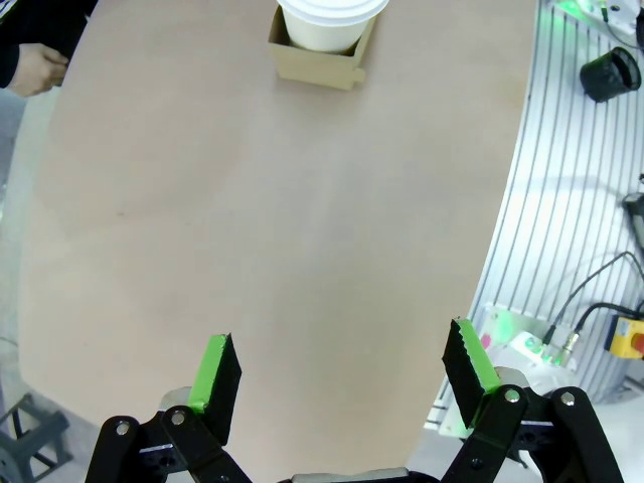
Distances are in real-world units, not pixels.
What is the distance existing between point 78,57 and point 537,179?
0.736m

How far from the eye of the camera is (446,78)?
0.382 m

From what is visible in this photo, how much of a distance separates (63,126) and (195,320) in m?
0.327

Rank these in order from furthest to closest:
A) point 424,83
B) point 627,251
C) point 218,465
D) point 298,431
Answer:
1. point 627,251
2. point 298,431
3. point 424,83
4. point 218,465

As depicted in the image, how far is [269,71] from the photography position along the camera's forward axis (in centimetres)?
38.6

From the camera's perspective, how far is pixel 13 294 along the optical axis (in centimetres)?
136.9

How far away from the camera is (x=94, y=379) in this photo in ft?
1.389

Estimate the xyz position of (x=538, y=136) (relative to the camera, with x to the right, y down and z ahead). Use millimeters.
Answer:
(368, -187, 524)

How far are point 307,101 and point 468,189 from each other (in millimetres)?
209

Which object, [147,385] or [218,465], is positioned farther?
[147,385]

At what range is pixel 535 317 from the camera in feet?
1.776

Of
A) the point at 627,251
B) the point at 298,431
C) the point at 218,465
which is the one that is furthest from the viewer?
the point at 627,251

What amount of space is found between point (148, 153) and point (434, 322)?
1.295ft

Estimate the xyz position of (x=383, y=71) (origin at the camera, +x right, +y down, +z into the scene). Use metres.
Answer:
(0.071, -0.201, 0.383)

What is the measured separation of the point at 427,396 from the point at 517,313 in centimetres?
24.2

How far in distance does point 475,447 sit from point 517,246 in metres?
0.541

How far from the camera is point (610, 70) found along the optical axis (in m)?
0.432

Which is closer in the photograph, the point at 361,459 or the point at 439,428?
the point at 361,459

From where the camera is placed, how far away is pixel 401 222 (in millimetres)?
398

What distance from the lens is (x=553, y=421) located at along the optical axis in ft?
0.275

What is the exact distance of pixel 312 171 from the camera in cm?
39.5

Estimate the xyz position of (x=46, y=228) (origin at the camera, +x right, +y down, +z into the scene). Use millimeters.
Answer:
(-383, -25, 407)

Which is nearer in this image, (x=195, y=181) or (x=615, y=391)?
(x=195, y=181)
